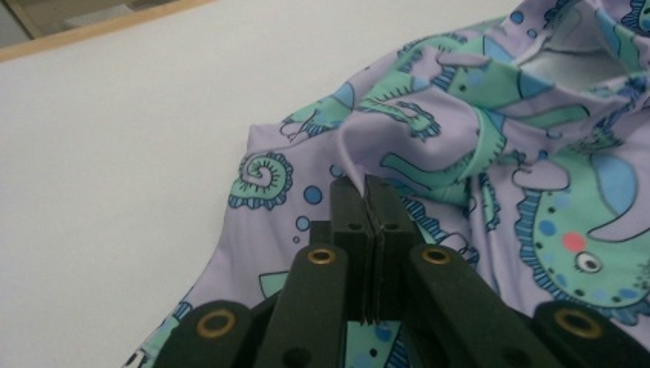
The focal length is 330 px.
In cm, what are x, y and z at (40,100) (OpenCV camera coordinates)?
(-20.4, -6.0, 23.6)

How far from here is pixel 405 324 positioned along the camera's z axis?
7.9cm

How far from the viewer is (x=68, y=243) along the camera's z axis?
6.12 inches

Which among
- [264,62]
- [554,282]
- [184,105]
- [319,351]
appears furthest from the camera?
[264,62]

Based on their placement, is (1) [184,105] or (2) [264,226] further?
(1) [184,105]

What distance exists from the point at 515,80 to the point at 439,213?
0.056m

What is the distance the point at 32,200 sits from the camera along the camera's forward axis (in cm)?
17.5

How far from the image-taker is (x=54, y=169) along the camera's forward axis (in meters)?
0.189

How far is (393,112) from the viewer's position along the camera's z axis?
0.114 meters

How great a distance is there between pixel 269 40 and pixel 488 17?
0.182m

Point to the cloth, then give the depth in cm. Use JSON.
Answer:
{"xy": [476, 154], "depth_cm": 11.7}

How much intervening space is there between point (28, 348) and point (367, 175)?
0.143 m

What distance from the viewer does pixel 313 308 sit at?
5.8cm

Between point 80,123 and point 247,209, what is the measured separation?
0.544 feet

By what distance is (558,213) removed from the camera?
0.396 ft

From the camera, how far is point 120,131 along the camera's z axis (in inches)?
8.18

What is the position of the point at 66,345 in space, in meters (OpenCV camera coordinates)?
(-0.098, 0.061, 0.125)

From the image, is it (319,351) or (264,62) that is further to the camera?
(264,62)
